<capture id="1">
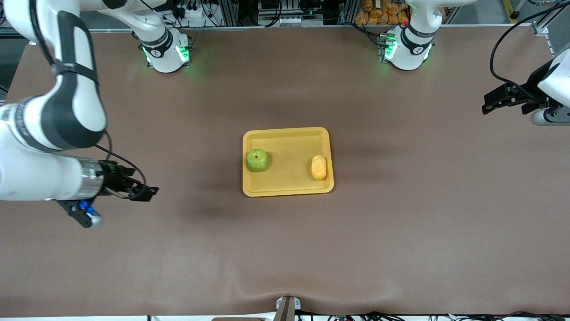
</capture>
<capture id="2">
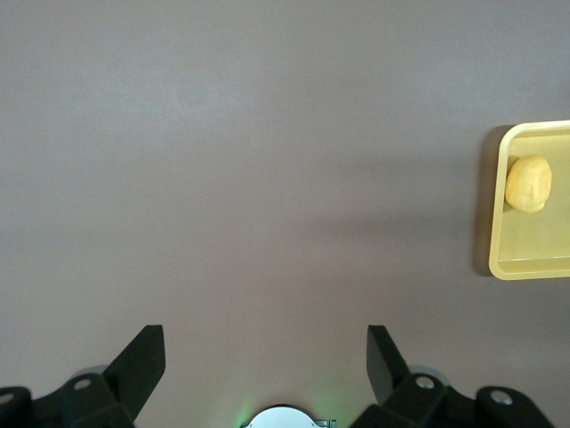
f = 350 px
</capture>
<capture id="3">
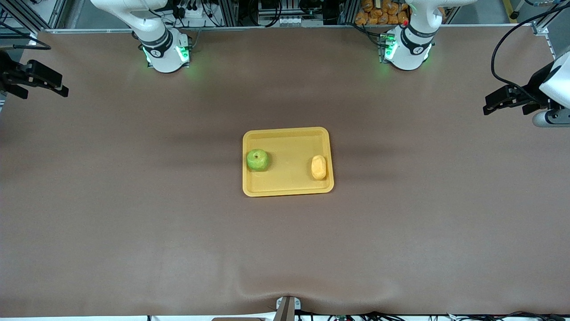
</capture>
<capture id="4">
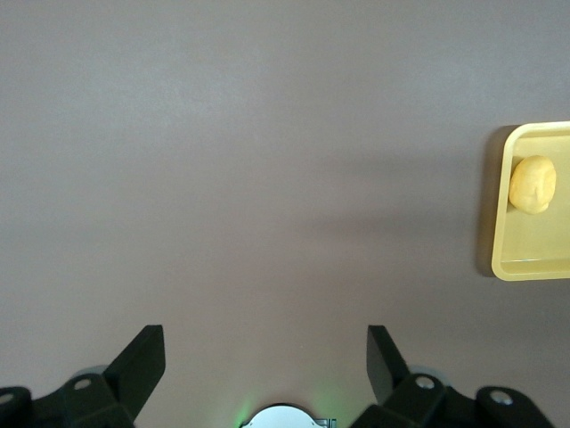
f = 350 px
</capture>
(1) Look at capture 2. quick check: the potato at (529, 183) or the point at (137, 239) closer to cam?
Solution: potato at (529, 183)
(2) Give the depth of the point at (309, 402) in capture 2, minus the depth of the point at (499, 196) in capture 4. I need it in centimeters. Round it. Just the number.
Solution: 12
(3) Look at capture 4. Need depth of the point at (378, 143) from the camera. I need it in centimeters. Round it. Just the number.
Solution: 55
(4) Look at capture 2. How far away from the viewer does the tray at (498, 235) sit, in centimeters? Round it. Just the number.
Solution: 57
